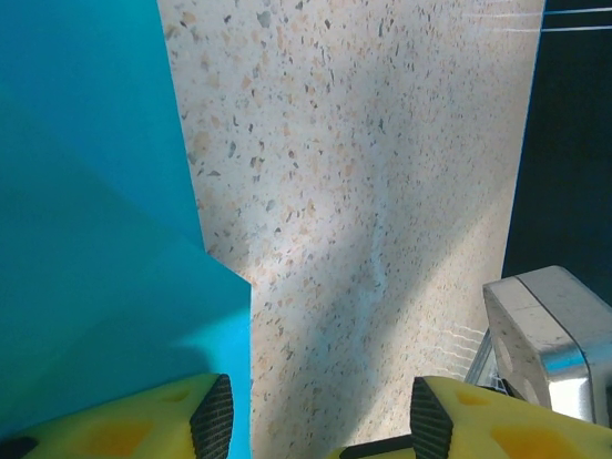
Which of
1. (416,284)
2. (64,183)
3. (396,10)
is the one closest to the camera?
(64,183)

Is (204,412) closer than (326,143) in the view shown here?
Yes

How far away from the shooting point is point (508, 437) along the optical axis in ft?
0.222

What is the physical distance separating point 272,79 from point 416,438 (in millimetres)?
86

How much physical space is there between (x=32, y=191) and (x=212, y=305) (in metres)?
0.045

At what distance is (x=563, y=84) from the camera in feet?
1.666

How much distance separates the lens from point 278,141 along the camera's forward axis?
0.359ft

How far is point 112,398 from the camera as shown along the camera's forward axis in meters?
0.077

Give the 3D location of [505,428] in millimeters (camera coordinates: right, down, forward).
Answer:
(32, 32, 67)

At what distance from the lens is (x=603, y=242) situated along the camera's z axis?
529 mm

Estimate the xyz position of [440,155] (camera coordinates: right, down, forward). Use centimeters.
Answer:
(7.2, -3.9, 22.9)

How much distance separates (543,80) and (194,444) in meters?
0.584

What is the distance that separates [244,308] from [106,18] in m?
0.068

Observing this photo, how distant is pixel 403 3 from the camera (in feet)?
0.512

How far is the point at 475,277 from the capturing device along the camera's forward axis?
15.24 inches

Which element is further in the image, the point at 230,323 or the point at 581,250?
the point at 581,250

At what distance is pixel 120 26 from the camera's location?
6.8 cm

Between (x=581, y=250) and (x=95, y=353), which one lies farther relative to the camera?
(x=581, y=250)

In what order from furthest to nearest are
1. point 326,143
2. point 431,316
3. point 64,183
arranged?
point 431,316 → point 326,143 → point 64,183

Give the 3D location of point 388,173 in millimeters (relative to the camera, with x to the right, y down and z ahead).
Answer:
(33, -22, 173)

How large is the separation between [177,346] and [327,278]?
66mm

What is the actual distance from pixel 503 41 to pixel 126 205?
324mm

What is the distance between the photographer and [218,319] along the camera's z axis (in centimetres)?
9.9
